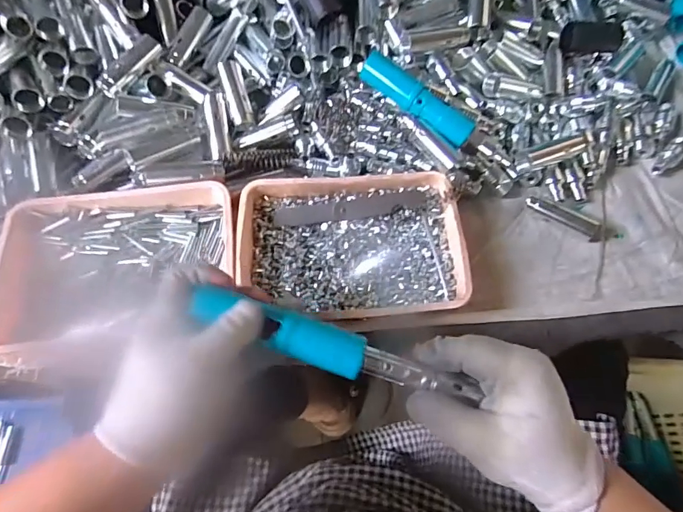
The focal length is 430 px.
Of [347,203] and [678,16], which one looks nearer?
[347,203]

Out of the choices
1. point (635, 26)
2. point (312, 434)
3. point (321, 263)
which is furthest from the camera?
point (312, 434)

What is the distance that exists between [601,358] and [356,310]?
31.2 centimetres

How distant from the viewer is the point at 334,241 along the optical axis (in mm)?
409

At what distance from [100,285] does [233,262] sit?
0.13 meters

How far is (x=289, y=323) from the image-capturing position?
288 mm

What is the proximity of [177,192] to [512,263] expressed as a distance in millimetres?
334

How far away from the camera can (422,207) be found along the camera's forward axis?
41.6 cm

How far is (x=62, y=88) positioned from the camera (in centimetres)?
43.0

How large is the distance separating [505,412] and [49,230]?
0.41 metres

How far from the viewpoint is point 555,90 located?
468mm

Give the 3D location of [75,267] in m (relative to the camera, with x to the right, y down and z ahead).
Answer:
(-0.243, 0.010, 0.401)

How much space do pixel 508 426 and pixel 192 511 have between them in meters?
0.35

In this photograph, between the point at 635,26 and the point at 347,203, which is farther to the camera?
the point at 635,26

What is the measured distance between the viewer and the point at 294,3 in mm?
444

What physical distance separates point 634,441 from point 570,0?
2.711 feet

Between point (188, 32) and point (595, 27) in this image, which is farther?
point (595, 27)

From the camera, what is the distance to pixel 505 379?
0.27m

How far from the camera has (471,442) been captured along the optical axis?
273 millimetres

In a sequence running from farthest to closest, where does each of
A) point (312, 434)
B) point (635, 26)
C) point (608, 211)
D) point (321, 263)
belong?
point (312, 434)
point (635, 26)
point (608, 211)
point (321, 263)

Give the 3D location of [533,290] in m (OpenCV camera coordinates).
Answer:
(0.184, 0.033, 0.406)

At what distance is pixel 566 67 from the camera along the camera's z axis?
0.48m

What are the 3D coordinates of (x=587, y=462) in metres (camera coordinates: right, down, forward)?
(0.153, 0.128, 0.266)
